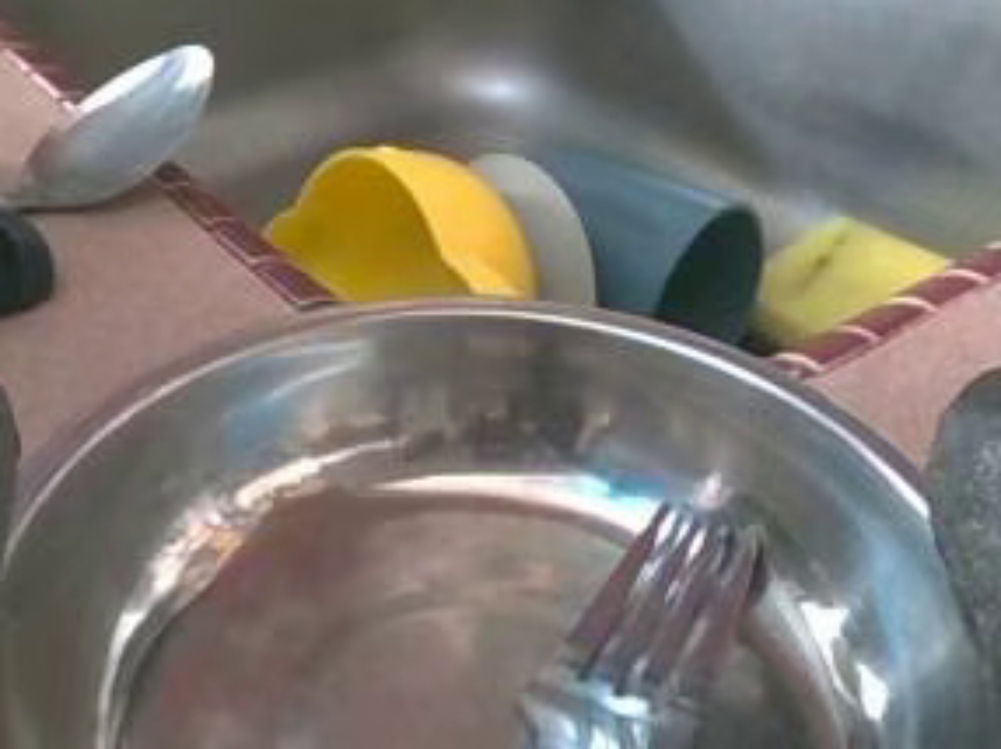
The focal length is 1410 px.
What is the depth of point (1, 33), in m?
0.404
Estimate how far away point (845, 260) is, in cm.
53.6
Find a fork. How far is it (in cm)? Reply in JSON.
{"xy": [614, 698], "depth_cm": 20.9}
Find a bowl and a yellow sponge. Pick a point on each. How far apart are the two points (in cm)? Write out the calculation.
Bowl: at (288, 586), depth: about 22.5 cm
Yellow sponge: at (841, 267), depth: about 53.4 cm
Offset across the image: about 20.0 cm
Depth offset = 53.4 - 22.5 = 30.9 cm
Total distance = sqrt(offset across the image^2 + depth offset^2) = sqrt(20.0^2 + 30.9^2) = 36.8 cm
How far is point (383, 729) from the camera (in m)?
0.209
